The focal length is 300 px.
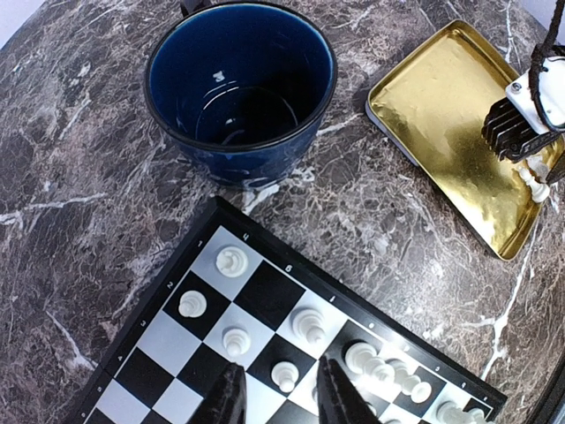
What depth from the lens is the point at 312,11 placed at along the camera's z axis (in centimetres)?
23.0

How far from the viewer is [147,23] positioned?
0.225m

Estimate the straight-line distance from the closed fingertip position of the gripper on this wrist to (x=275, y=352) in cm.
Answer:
8.1

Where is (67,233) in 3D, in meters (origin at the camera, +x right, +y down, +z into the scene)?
(-0.157, 0.016, 0.192)

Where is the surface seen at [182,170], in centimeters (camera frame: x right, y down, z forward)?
(-6.4, -2.9, 20.2)

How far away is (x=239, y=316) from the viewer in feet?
0.563

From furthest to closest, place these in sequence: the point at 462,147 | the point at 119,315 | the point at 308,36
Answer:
the point at 462,147 > the point at 119,315 > the point at 308,36

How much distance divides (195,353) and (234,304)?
0.133 ft

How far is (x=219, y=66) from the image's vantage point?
0.173 m

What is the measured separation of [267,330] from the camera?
0.171 m

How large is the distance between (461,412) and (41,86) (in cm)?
43.9

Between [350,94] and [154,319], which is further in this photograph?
[350,94]

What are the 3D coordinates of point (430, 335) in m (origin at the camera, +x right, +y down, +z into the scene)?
(0.113, 0.089, 0.188)

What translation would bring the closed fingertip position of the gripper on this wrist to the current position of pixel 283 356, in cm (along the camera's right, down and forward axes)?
(0.3, 3.2, 7.6)

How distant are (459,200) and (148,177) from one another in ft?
0.758

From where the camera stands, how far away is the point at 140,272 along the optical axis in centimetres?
19.0

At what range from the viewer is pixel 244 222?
0.597ft

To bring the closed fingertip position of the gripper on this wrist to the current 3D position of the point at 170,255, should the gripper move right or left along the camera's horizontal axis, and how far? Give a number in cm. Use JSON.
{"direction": "left", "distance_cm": 6.7}

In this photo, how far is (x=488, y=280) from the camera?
19.5 centimetres

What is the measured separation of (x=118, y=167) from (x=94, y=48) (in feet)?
0.438

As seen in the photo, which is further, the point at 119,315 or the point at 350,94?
the point at 350,94

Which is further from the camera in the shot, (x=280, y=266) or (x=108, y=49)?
(x=108, y=49)

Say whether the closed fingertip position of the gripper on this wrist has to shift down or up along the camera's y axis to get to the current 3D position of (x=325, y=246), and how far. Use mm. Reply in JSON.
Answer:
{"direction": "up", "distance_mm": 32}

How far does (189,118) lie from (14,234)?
0.183 m

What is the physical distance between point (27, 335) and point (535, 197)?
1.465 feet

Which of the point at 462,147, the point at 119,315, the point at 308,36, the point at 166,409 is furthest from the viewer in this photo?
the point at 462,147

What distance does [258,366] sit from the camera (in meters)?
0.167
